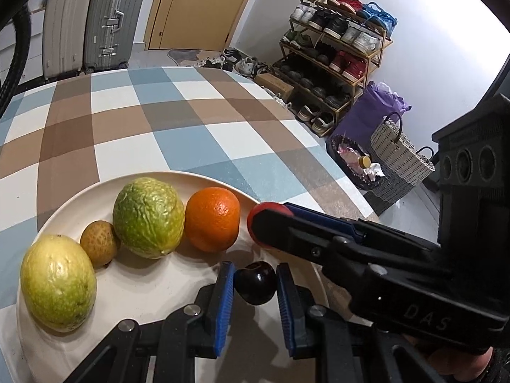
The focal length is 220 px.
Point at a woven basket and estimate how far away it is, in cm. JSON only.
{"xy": [403, 167], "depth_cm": 78.4}
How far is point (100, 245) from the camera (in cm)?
10.0
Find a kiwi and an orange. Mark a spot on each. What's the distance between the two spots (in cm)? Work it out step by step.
Kiwi: at (100, 242), depth ≈ 10.0 cm
Orange: at (212, 209), depth ≈ 12.8 cm
Offset across the image ≈ 6.6 cm
Depth offset = 12.8 - 10.0 = 2.8 cm
Straight-line distance = √(offset across the image² + depth offset²) = √(6.6² + 2.8²) = 7.2 cm
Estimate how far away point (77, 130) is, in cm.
16.5
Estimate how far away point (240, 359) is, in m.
0.115
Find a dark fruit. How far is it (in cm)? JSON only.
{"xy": [256, 281], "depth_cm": 11.7}
